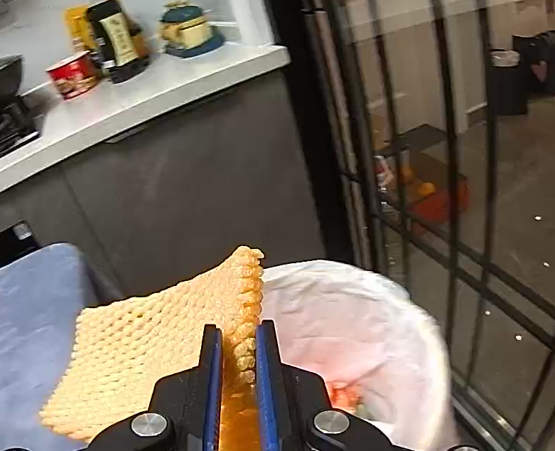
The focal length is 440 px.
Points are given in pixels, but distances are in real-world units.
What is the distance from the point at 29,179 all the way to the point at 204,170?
1.211ft

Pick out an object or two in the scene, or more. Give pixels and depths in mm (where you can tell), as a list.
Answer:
- paler foam net sleeve [151, 357]
- white bag liner [379, 314]: 381 mm

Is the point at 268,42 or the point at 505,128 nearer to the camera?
the point at 505,128

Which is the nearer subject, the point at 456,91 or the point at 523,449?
the point at 456,91

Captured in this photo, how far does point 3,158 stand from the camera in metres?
0.779

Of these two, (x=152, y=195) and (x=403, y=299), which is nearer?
(x=403, y=299)

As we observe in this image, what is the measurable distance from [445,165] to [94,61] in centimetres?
98.0

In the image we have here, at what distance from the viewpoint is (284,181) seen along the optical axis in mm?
1041

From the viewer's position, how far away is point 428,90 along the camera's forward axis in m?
0.626

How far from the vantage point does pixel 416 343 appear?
33.7cm

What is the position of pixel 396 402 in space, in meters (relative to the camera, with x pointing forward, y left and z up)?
(0.385, -0.114, -0.166)

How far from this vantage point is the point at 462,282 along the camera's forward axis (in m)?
0.767

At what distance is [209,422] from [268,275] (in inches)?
13.36

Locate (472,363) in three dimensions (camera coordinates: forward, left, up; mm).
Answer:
(841, -416, -288)

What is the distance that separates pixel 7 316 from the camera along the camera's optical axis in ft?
1.449

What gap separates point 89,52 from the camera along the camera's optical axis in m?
1.091

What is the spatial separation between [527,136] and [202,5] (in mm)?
977

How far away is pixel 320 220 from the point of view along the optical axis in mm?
1148
